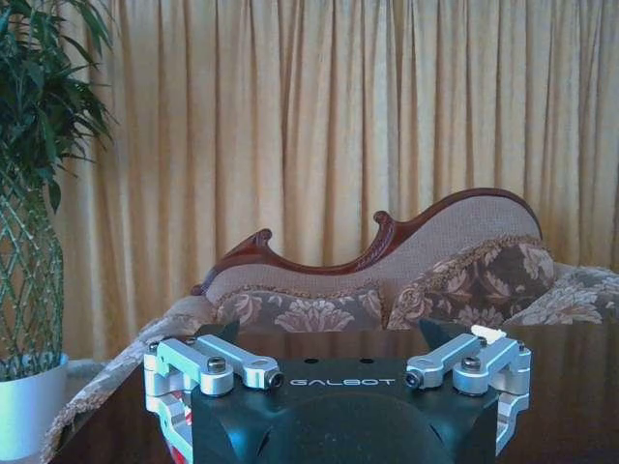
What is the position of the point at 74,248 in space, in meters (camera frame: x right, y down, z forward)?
(-1.383, 0.071, 2.216)

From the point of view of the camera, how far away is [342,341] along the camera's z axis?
0.580 metres

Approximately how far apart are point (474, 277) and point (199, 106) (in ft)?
5.702

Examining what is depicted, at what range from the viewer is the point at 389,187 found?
7.507 feet

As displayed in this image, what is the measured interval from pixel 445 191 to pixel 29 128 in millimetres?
2144

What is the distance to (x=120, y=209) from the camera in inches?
86.76

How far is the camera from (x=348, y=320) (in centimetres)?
154.8

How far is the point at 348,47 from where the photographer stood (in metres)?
2.249

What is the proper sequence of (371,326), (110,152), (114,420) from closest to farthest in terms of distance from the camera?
1. (114,420)
2. (371,326)
3. (110,152)

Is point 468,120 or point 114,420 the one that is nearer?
point 114,420

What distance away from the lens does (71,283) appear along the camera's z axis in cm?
223.2

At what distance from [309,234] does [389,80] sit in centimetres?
103.2

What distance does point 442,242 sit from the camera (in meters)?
1.776

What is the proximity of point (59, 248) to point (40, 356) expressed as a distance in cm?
48.1

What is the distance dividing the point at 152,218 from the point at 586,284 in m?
2.173

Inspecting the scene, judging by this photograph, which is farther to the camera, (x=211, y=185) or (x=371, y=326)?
(x=211, y=185)

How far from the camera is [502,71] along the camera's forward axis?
7.710 feet

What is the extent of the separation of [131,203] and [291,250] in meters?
0.980

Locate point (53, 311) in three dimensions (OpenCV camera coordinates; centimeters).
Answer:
(-112.4, 32.8, 165.1)

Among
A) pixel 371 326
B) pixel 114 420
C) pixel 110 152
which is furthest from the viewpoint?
pixel 110 152

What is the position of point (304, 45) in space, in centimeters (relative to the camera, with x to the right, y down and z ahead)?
(-4.2, -112.7, 223.8)

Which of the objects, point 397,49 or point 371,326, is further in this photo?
point 397,49

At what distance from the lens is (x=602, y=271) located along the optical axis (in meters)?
1.551
